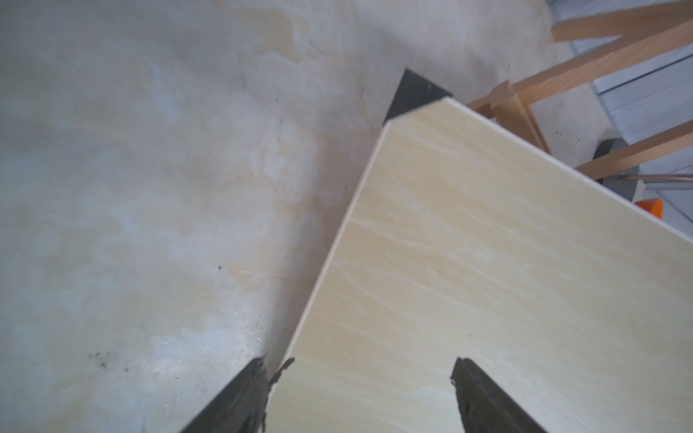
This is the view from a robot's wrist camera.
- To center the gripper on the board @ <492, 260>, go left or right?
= right
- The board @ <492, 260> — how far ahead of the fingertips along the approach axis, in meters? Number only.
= 0.084
